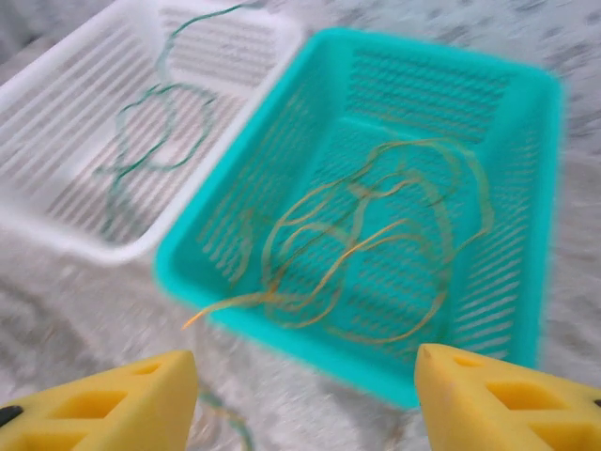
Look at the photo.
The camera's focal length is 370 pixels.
Operator: What is the Euclidean distance from the gripper fingertips to the teal basket near column 358, row 91?
Robot: 0.414 m.
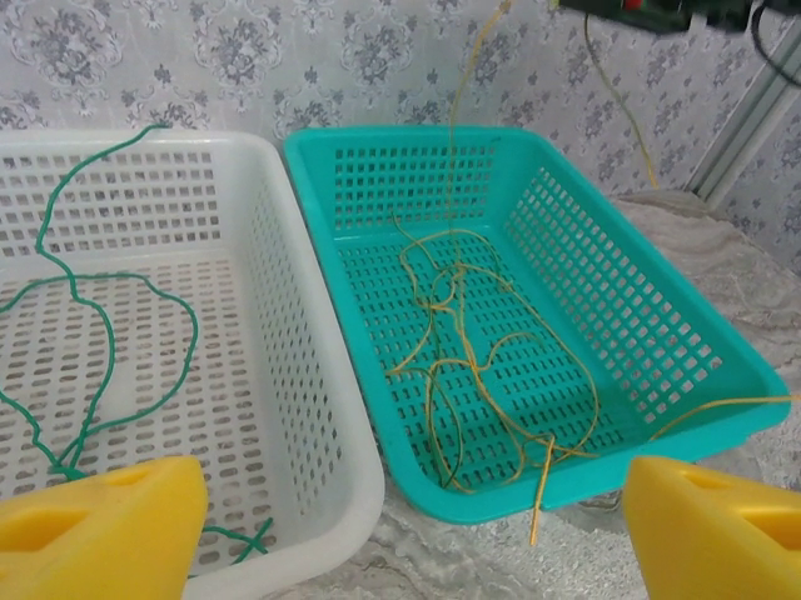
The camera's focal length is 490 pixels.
Operator: What is the Euclidean distance from the gripper fingertips to the teal basket near column 660, row 353?
Robot: 0.343 m.
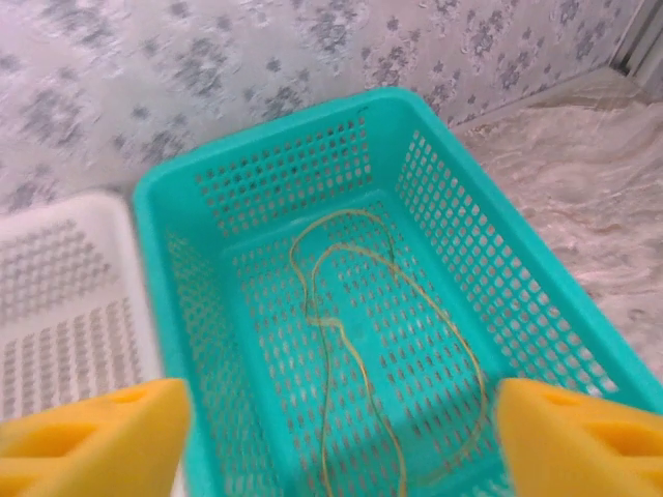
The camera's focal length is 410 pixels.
Operator: What is the Euclidean distance from the gripper fingertips to the white basket near column 77, row 331?
Robot: 0.379 m.
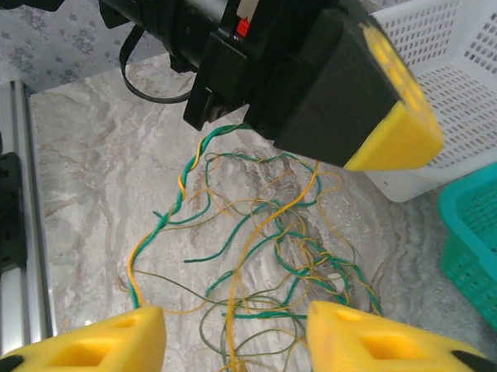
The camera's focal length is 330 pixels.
Operator: What is the Euclidean distance from the gripper fingertips to the teal basket near column 468, row 202?
Robot: 0.287 m.
